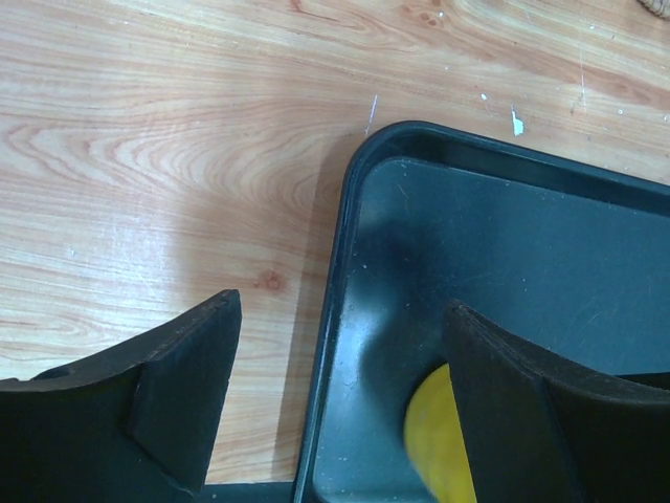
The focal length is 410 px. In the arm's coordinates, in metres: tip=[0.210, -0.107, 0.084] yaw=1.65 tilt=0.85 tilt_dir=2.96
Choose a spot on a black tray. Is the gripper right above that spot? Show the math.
Black tray: at (545, 241)
Going straight down, the gripper lands at: (302, 280)
Error right in the picture ≈ 0.157 m
Error up in the picture ≈ 0.023 m
Picture right, in the arm's axes = (cos(yaw), sin(yaw)) = (cos(1.65), sin(1.65)) = (-0.079, 0.997)
Picture up, in the arm's axes = (-sin(yaw), cos(yaw)) = (-0.997, -0.079)
Move = error right × picture right + error up × picture up = 0.157 × (-0.079, 0.997) + 0.023 × (-0.997, -0.079) = (-0.035, 0.155) m
Target = tip + move = (0.210, -0.107) + (-0.035, 0.155) = (0.175, 0.048) m
Distance to move = √((-0.035)² + 0.155²) = 0.159 m
Lined up (within 0.02 m)? 0.159 ≥ 0.02, so no
